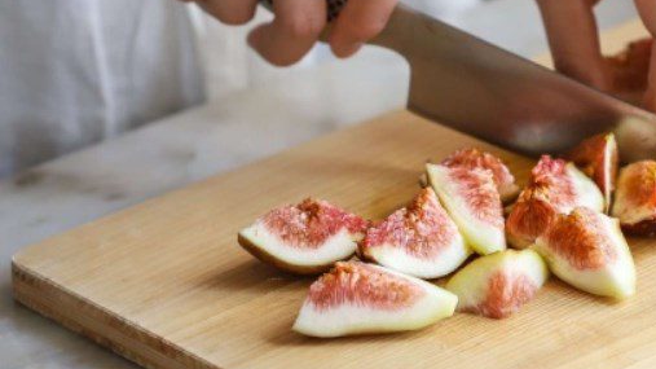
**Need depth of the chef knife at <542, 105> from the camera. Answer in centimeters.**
117.5 cm

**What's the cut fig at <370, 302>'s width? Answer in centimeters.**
2.5 cm

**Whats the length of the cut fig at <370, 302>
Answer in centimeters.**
5.8 cm

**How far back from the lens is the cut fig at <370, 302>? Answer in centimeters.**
105.0 cm

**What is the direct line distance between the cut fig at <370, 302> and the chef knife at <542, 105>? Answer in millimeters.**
160 mm

